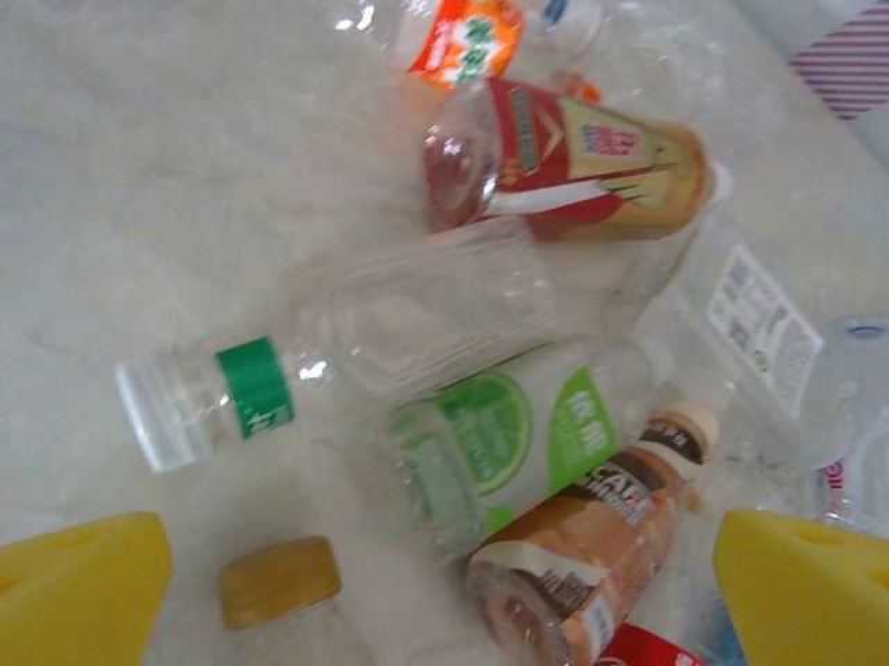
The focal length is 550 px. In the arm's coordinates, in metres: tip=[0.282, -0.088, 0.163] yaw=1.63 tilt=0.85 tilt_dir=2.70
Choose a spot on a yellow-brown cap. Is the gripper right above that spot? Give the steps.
Yellow-brown cap: pixel (279, 584)
Spot straight below the gripper: (263, 509)
Gap right in the image ~ -0.001 m
Gap up in the image ~ -0.022 m
Image right, in the arm's axes = (cos(yaw), sin(yaw)) = (cos(1.63), sin(1.63)) = (-0.059, 0.998)
Image up, in the arm's axes = (-sin(yaw), cos(yaw)) = (-0.998, -0.059)
Move = gap right * image right + gap up * image up = -0.001 * (-0.059, 0.998) + (-0.022) * (-0.998, -0.059) = (0.022, 0.000) m
Goal = tip + move = (0.282, -0.088) + (0.022, 0.000) = (0.304, -0.088) m
Distance to move = sqrt(0.022**2 + 0.000**2) = 0.022 m
Lined up (within 0.02 m)? 0.022 >= 0.02, so no
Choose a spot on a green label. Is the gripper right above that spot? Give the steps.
Green label: pixel (486, 444)
Spot straight below the gripper: (263, 509)
Gap right in the image ~ 0.066 m
Gap up in the image ~ 0.023 m
Image right, in the arm's axes = (cos(yaw), sin(yaw)) = (cos(1.63), sin(1.63)) = (-0.059, 0.998)
Image up, in the arm's axes = (-sin(yaw), cos(yaw)) = (-0.998, -0.059)
Move = gap right * image right + gap up * image up = 0.066 * (-0.059, 0.998) + 0.023 * (-0.998, -0.059) = (-0.027, 0.065) m
Goal = tip + move = (0.282, -0.088) + (-0.027, 0.065) = (0.255, -0.023) m
Distance to move = sqrt((-0.027)**2 + 0.065**2) = 0.070 m
Lined up (within 0.02 m)? 0.070 >= 0.02, so no
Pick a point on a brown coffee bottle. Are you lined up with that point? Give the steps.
Brown coffee bottle: pixel (597, 543)
Spot straight below the gripper: (263, 509)
Gap right in the image ~ 0.116 m
Gap up in the image ~ -0.014 m
Image right, in the arm's axes = (cos(yaw), sin(yaw)) = (cos(1.63), sin(1.63)) = (-0.059, 0.998)
Image up, in the arm's axes = (-sin(yaw), cos(yaw)) = (-0.998, -0.059)
Move = gap right * image right + gap up * image up = 0.116 * (-0.059, 0.998) + (-0.014) * (-0.998, -0.059) = (0.007, 0.117) m
Goal = tip + move = (0.282, -0.088) + (0.007, 0.117) = (0.289, 0.029) m
Distance to move = sqrt(0.007**2 + 0.117**2) = 0.117 m
Lined up (within 0.02 m)? 0.117 >= 0.02, so no
